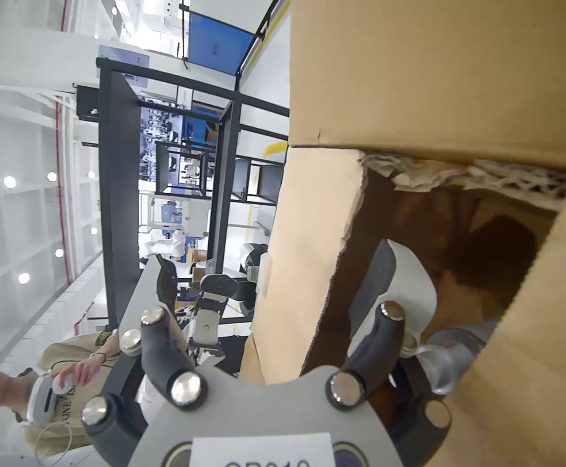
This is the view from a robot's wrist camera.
1. In this picture, how far from the camera is the point at column 415, row 403? A rough figure will do. Use a full sentence.
Along the camera's viewing axis, the point at column 415, row 403 is 3 inches out.
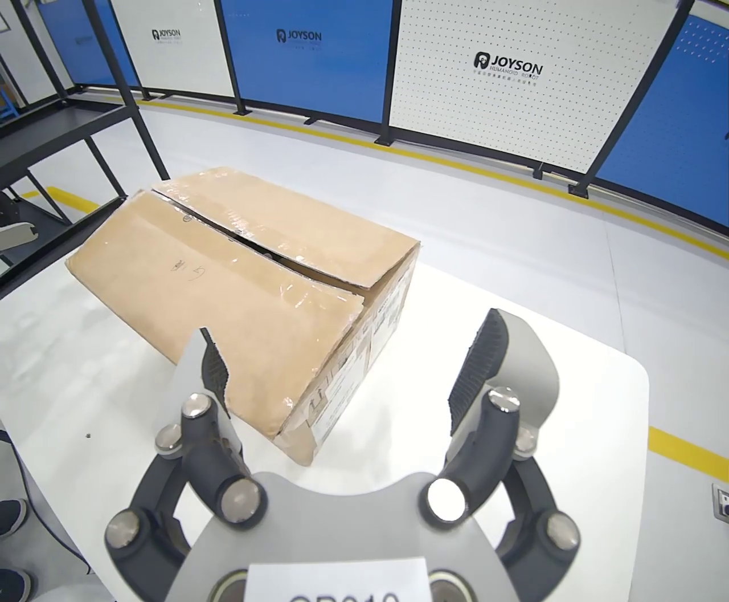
2. In this picture, how far from the camera is the point at column 106, row 299? A rough figure will do. Use a full sentence.
Along the camera's viewing axis, the point at column 106, row 299 is 10 inches out.
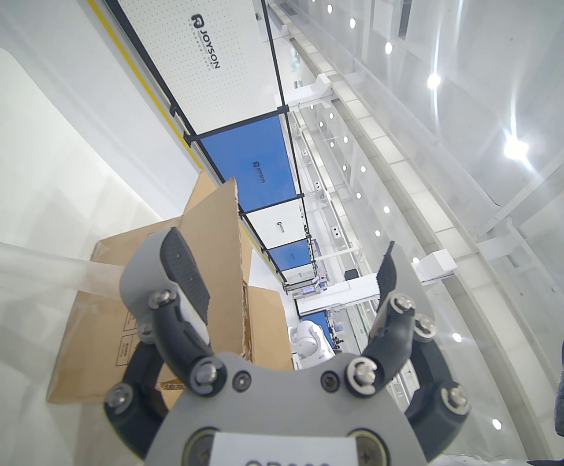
3. In this picture, how far from the camera is the point at column 220, row 116? A rough figure will do. Use a full sentence.
Along the camera's viewing axis, the point at column 220, row 116 is 83 inches out.
